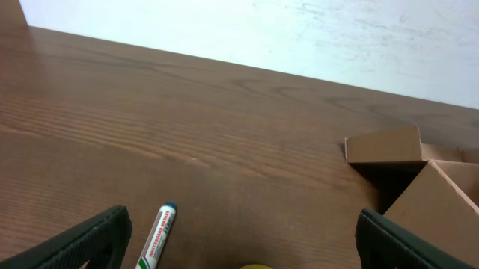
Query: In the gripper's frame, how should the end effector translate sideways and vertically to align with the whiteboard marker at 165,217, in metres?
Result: Move the gripper 0.072 meters to the left and 0.102 meters down.
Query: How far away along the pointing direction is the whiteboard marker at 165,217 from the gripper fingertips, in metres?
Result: Around 0.103 meters to go.
